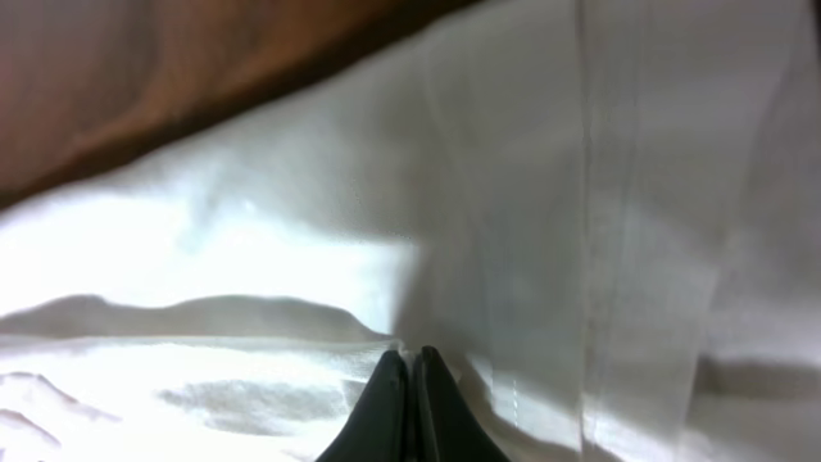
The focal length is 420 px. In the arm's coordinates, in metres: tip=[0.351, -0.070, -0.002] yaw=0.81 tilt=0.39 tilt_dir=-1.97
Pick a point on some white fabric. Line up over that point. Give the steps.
White fabric: at (526, 200)
Spot straight below the gripper: (418, 356)
Offset right in the picture ≈ 0.019 m
Offset up in the picture ≈ 0.046 m
Picture right, in the arm's axes = (cos(yaw), sin(yaw)) = (cos(0.81), sin(0.81)) = (0.689, 0.724)
Picture up, in the arm's axes = (-sin(yaw), cos(yaw)) = (-0.724, 0.689)
Move = offset right · picture right + offset up · picture up = 0.019 · (0.689, 0.724) + 0.046 · (-0.724, 0.689) = (-0.020, 0.045) m
Goal = tip + move = (0.351, -0.070) + (-0.020, 0.045) = (0.331, -0.025) m
Distance to move = √((-0.020)² + 0.045²) = 0.049 m
Already lined up (within 0.02 m)? 0.049 ≥ 0.02, so no
